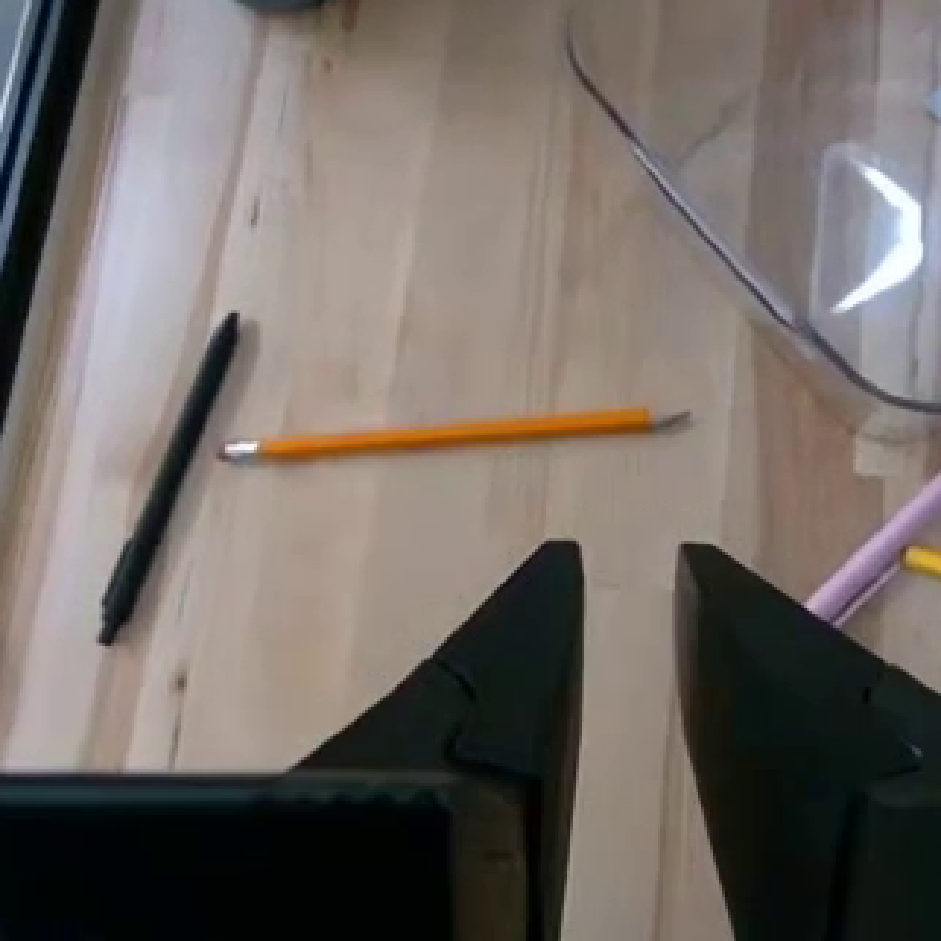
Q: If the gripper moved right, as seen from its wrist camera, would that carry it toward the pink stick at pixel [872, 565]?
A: Yes.
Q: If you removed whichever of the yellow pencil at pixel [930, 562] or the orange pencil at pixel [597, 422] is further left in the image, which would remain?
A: The yellow pencil.
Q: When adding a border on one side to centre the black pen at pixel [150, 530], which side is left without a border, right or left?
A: Right.
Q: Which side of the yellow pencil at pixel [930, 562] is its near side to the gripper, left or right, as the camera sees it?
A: Left.
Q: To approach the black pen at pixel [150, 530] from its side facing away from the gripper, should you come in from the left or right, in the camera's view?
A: Left.
